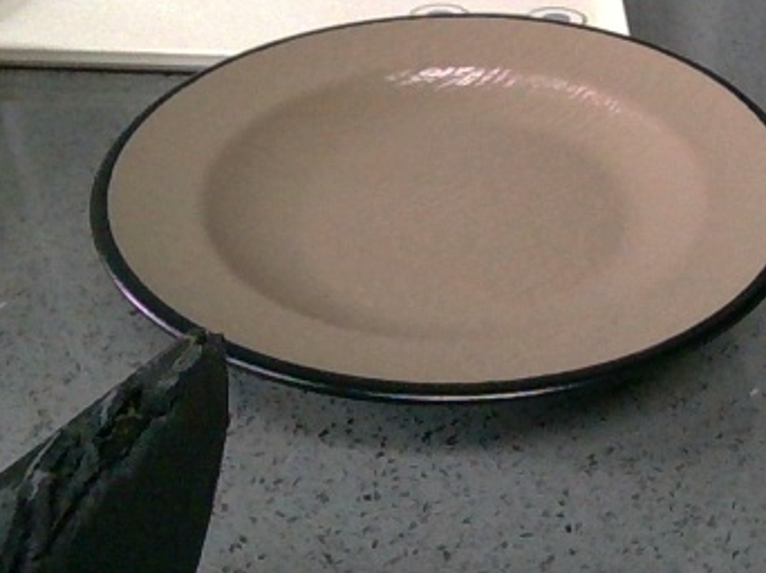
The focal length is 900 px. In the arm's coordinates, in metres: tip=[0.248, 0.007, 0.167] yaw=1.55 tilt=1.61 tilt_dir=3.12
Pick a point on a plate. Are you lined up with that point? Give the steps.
Plate: pixel (410, 209)
Where the gripper would land, going straight down: below the image
Offset right in the image ≈ -0.042 m
Offset up in the image ≈ 0.199 m
Image right, in the arm's axes = (cos(yaw), sin(yaw)) = (cos(1.55), sin(1.55)) = (0.021, 1.000)
Image up, in the arm's axes = (-sin(yaw), cos(yaw)) = (-1.000, 0.021)
Move = offset right · image right + offset up · image up = -0.042 · (0.021, 1.000) + 0.199 · (-1.000, 0.021) = (-0.200, -0.038) m
Target = tip + move = (0.248, 0.007) + (-0.200, -0.038) = (0.048, -0.031) m
Length of the move = √((-0.200)² + (-0.038)²) = 0.204 m
Lined up (within 0.02 m)? 0.204 ≥ 0.02, so no
